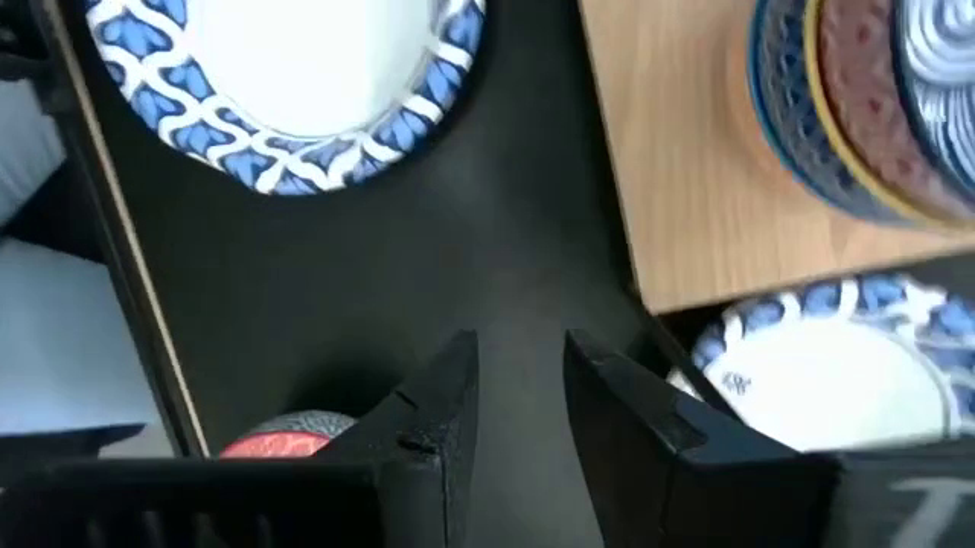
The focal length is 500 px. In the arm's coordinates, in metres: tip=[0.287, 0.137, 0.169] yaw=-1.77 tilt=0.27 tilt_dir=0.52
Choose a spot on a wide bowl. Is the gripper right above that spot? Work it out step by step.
Wide bowl: pixel (831, 366)
Where the gripper would land: (560, 259)
Gap right in the picture ≈ 0.143 m
Gap up in the picture ≈ -0.054 m
Picture right, in the arm's axes = (cos(yaw), sin(yaw)) = (cos(-1.77), sin(-1.77)) = (-0.198, -0.980)
Picture up, in the arm's axes = (-sin(yaw), cos(yaw)) = (0.980, -0.198)
Move = gap right × picture right + gap up × picture up = 0.143 × (-0.198, -0.980) + (-0.054) × (0.980, -0.198) = (-0.081, -0.129) m
New position = tip + move = (0.287, 0.137) + (-0.081, -0.129) = (0.206, 0.008) m
Distance to move = √((-0.081)² + (-0.129)²) = 0.152 m
Lined up (within 0.02 m)? 0.152 ≥ 0.02, so no
